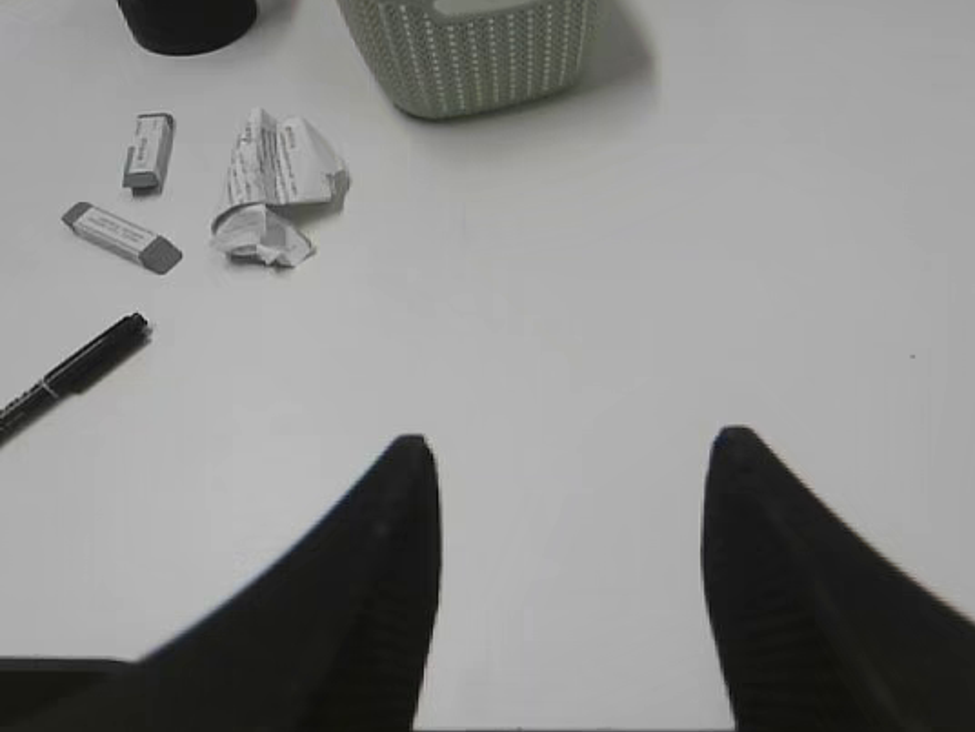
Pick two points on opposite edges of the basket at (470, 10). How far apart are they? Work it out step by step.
True span ≈ 13.4 cm
Opposite edges: (344, 14), (601, 14)
Apparent span = 601 − 344 = 257 px
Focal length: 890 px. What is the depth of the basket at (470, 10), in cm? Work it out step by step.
Distance = focal length × true span ÷ apparent span = 890 × 13.4 ÷ 257 = 46.4 cm
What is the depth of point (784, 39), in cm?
54.7
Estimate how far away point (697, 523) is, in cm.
35.8
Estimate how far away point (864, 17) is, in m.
0.56
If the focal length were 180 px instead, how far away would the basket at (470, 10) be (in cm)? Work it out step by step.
Distance = focal length × true span ÷ apparent span = 180 × 13.4 ÷ 257 = 9.4 cm
